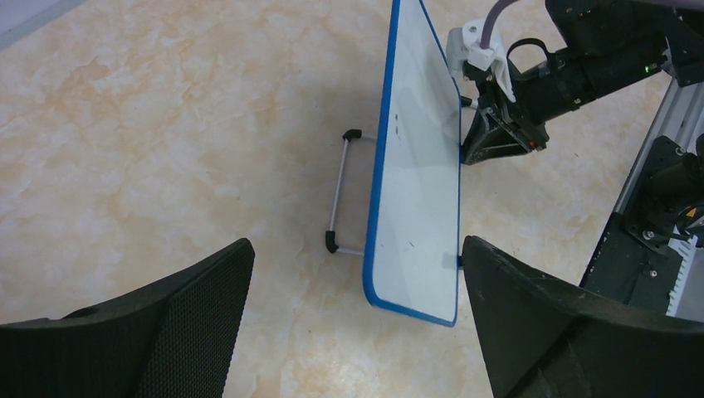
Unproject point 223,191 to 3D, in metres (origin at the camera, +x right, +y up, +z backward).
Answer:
(-0.149, 0.009, -0.399)

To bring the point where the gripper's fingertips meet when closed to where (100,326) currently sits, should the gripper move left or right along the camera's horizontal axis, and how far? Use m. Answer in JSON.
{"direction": "left", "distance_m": 0.043}

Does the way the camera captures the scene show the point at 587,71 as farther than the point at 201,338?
Yes

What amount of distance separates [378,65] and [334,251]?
0.268 m

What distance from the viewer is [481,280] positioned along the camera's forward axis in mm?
125

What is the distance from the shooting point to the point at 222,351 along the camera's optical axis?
4.49 inches

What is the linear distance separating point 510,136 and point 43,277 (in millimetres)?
491

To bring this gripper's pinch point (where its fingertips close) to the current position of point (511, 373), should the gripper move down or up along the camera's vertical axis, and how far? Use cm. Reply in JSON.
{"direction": "down", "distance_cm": 2.9}

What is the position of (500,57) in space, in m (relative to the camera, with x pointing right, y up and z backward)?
(0.127, 0.126, -0.318)

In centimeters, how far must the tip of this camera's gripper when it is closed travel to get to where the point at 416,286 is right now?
15.5

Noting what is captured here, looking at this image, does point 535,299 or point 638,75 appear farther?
point 638,75

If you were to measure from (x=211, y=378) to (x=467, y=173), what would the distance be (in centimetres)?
42.4

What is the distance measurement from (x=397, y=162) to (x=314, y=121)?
21.4cm

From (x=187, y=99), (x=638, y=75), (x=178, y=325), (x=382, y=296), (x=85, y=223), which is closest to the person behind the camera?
(x=178, y=325)

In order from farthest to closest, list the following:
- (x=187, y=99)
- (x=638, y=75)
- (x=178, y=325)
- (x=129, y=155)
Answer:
1. (x=187, y=99)
2. (x=129, y=155)
3. (x=638, y=75)
4. (x=178, y=325)

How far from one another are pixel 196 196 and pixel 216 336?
0.315m

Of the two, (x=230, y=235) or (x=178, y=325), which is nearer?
(x=178, y=325)

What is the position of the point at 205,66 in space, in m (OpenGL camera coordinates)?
(-0.188, 0.163, -0.440)

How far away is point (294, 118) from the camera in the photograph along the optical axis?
444mm

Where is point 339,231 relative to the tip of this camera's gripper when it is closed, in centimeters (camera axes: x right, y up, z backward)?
(-2.1, -1.8, -26.5)

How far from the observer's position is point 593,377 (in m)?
0.065

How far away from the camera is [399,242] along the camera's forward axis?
264 millimetres

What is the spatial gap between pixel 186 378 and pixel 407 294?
199mm

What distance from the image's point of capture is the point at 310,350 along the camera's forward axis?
369 millimetres

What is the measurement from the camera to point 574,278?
0.464 m

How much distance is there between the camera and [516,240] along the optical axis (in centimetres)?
46.2

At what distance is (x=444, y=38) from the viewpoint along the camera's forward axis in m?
0.540
